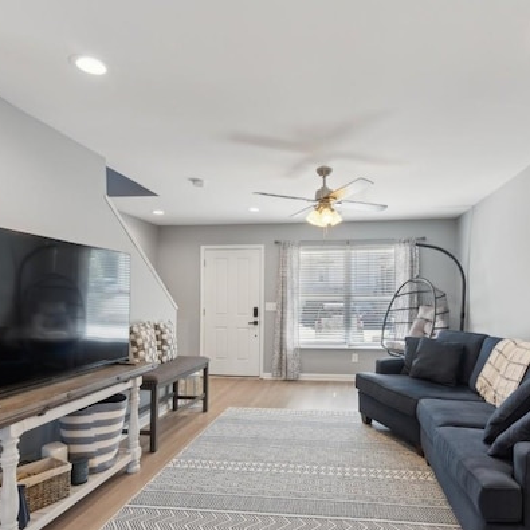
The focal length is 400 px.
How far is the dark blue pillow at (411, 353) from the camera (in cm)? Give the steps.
Edges: (415, 336), (403, 373)
Actual size ≈ 40.7 cm
Size in the image = √((415 − 403)² + (373 − 336)²) = 39 px
Distance from the camera = focal length × actual size / size in the image = 400 × 40.7 / 39 = 417.4 cm
